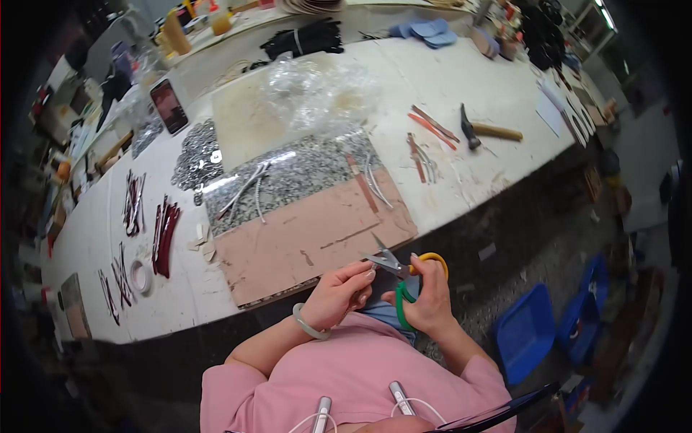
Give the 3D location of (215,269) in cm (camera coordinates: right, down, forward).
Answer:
(-27.9, 11.3, 40.5)

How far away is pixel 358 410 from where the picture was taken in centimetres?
16.6

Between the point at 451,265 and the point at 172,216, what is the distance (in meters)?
1.238

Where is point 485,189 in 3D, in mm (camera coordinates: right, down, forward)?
(336, -63, 465)

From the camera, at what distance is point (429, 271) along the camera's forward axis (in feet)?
0.997

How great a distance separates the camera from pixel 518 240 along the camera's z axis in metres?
1.145

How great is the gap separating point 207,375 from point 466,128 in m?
0.748

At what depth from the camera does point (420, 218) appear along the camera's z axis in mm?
444

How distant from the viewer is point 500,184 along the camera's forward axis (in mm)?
469

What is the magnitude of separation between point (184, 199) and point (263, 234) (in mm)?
243

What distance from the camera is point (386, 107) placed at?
1.624 feet

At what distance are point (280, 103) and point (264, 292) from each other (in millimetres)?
404

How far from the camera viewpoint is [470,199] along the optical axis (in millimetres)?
458

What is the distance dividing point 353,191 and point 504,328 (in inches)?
47.96

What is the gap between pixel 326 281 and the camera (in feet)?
0.976

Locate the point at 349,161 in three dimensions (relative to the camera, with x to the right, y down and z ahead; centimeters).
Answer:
(0.6, -10.8, 43.5)

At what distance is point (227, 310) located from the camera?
379 millimetres

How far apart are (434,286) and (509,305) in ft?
4.397
